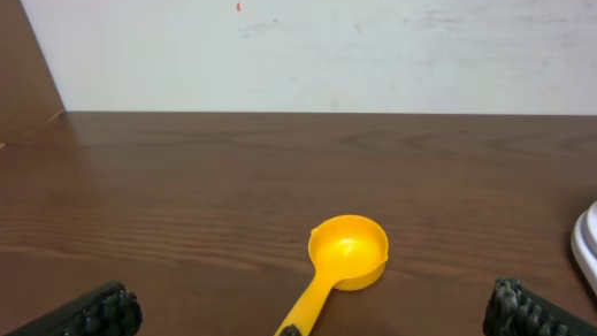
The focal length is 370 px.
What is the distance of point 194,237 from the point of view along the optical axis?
1.186 ft

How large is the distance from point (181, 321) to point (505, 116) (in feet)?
1.63

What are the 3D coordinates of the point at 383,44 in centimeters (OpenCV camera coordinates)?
(12.7, -18.4, 55.3)

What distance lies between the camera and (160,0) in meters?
0.58

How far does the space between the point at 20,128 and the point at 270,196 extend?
1.551ft

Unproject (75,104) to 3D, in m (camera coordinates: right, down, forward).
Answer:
(-0.405, -0.116, 0.694)

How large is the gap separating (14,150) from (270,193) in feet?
1.39

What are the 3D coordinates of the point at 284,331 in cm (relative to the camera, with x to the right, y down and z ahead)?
(-1.0, 11.5, 26.0)

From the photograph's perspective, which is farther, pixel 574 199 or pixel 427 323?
pixel 574 199

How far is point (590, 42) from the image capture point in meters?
0.51

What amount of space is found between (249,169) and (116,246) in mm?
168

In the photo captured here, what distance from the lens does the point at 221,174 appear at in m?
0.46

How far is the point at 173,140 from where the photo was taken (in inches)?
21.45

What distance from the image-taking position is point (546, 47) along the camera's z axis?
52.0 cm

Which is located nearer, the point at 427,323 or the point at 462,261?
the point at 427,323

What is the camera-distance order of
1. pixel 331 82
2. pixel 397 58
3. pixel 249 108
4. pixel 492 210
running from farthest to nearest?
pixel 249 108, pixel 331 82, pixel 397 58, pixel 492 210

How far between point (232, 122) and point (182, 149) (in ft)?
0.32

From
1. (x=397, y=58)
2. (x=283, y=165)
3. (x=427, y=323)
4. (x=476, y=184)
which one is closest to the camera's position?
(x=427, y=323)

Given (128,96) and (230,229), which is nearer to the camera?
(230,229)

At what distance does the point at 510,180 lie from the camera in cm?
39.5

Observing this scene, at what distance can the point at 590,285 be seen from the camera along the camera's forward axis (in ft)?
0.89

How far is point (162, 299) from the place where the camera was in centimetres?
30.0

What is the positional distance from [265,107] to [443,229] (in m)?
0.39
